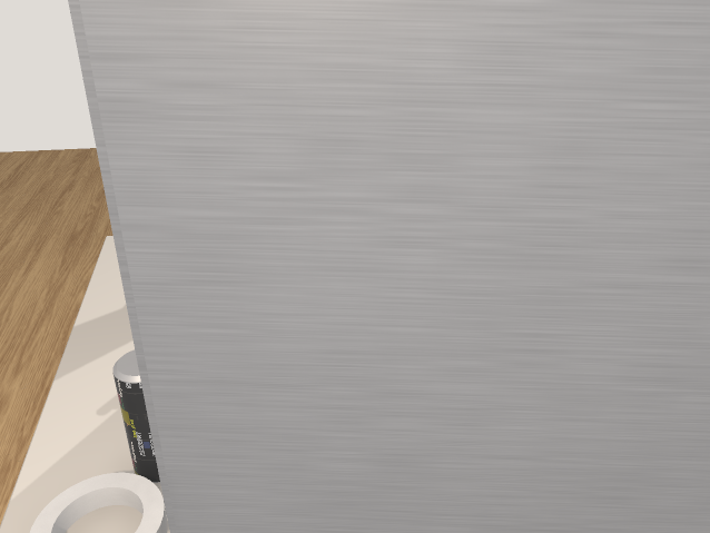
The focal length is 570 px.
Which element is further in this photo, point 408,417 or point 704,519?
point 704,519

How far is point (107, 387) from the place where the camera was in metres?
0.705

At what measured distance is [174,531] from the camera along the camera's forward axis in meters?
0.432

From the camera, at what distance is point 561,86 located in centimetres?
27.6

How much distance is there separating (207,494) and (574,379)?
266 mm

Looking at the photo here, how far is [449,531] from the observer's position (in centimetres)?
42.0

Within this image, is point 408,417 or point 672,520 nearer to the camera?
point 408,417

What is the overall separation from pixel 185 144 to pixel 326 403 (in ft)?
0.600

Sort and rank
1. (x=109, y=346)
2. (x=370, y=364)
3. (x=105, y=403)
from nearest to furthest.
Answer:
(x=370, y=364)
(x=105, y=403)
(x=109, y=346)

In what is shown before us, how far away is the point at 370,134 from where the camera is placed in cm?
28.9

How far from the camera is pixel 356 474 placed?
0.396 metres

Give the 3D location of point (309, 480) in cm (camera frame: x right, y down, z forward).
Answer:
(-3.2, 15.0, 40.0)

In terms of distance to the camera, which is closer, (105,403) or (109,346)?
(105,403)

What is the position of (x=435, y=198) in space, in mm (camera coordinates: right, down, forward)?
(43, -36, 304)

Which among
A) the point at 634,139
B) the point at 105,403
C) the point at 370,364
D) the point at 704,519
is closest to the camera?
the point at 634,139

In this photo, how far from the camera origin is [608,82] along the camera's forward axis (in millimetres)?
275

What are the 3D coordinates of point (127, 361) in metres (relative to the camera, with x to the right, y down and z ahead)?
(-0.213, 0.089, 0.534)

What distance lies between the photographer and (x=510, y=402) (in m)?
0.364

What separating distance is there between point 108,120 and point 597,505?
402 millimetres

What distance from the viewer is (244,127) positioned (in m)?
0.289

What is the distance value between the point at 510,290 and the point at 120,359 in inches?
14.96

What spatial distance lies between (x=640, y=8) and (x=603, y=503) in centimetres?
32.3

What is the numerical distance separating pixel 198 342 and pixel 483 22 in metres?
0.238
